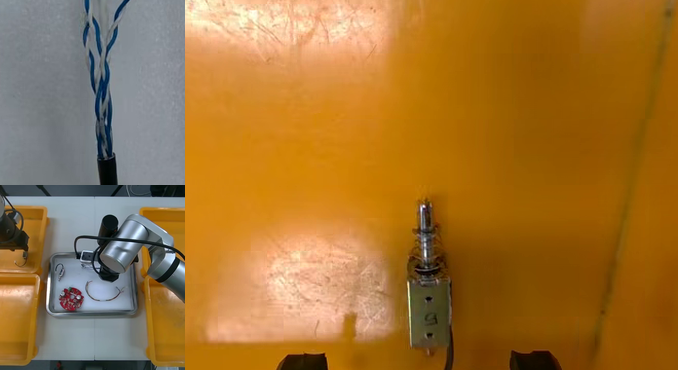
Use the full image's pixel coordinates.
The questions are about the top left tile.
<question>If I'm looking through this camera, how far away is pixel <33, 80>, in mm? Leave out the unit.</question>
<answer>131</answer>
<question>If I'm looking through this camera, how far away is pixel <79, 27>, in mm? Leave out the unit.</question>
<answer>125</answer>
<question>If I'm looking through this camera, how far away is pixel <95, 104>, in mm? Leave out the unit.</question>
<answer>130</answer>
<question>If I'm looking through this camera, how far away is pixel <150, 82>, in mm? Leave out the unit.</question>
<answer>133</answer>
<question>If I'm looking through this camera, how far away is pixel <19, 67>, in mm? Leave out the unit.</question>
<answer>129</answer>
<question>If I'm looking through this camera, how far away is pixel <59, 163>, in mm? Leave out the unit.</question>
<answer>142</answer>
